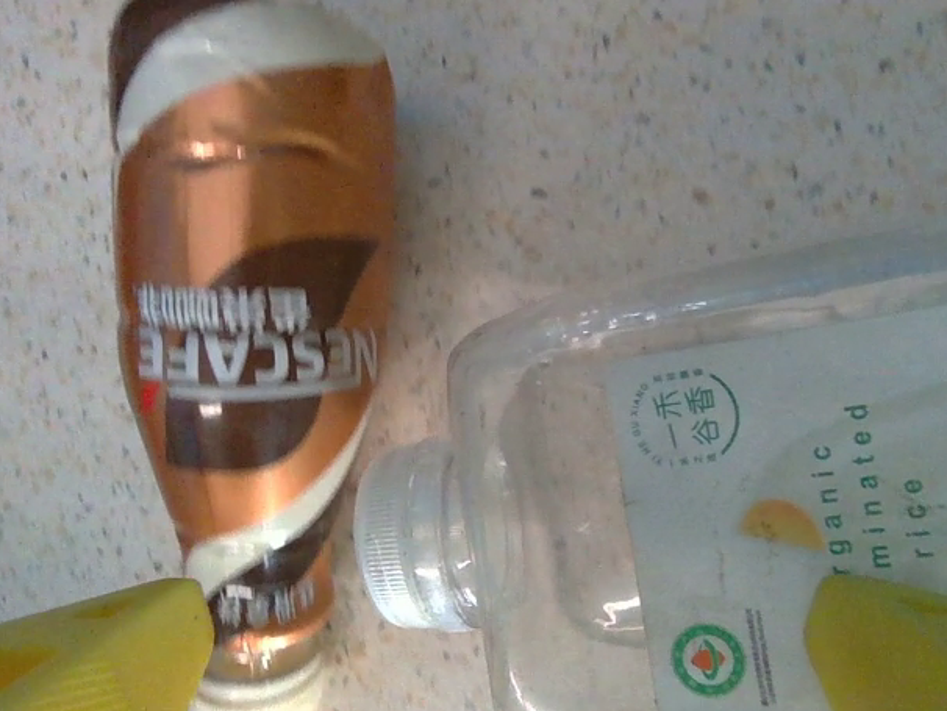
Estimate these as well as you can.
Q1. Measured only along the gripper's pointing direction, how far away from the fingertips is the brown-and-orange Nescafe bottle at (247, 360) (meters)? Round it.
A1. Roughly 0.04 m.

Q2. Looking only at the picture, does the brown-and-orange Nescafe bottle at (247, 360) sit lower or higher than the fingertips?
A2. In the picture, the brown-and-orange Nescafe bottle at (247, 360) appears higher than the fingertips.

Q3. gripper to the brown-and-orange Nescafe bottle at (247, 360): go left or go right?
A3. From what I can see, left.

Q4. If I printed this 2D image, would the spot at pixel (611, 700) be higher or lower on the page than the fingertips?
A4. In the 2D image, the spot at pixel (611, 700) appears lower than the fingertips.

